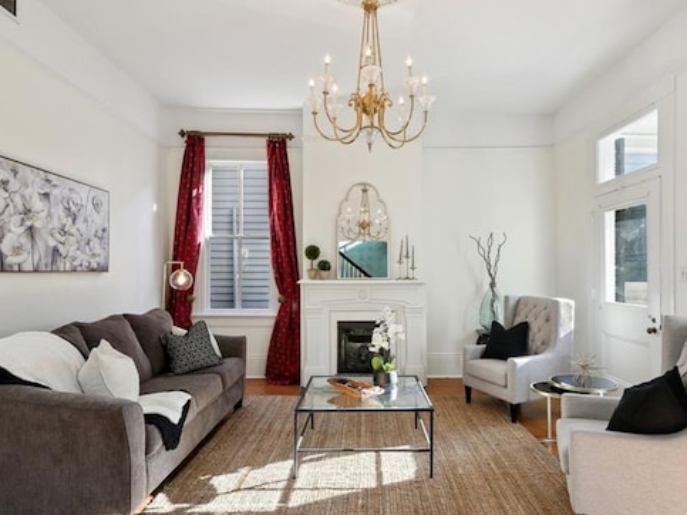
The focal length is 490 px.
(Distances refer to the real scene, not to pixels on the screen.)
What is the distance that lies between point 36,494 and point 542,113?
5.75m

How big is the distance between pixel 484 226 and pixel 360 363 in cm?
216

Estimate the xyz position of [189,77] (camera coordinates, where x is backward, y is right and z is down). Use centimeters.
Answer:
(-479, -145, -170)

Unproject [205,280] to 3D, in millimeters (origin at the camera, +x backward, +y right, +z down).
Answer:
(-5864, -1608, 280)

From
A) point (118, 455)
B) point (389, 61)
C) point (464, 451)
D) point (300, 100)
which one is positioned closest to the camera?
point (118, 455)

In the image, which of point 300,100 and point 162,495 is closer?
point 162,495

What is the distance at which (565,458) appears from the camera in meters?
2.33

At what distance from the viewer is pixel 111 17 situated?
3663 mm

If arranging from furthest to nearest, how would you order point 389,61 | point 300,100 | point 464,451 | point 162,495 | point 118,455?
1. point 300,100
2. point 389,61
3. point 464,451
4. point 162,495
5. point 118,455

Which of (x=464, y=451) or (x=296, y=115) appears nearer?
(x=464, y=451)

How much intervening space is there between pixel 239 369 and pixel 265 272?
1788 mm

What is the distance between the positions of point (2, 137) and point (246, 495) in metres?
2.60

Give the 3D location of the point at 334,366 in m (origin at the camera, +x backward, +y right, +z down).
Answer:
(-5.23, -0.08, 1.16)

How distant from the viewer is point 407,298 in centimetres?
524

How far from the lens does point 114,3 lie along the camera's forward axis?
11.3 ft

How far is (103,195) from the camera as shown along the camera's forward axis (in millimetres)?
4311

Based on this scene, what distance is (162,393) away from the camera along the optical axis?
3.06 meters

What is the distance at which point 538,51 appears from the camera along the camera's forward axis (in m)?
4.07

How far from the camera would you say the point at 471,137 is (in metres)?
5.75

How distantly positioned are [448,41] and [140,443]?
351cm

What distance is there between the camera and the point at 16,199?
321 cm

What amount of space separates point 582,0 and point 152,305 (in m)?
4.80

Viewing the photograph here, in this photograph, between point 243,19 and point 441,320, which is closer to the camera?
point 243,19
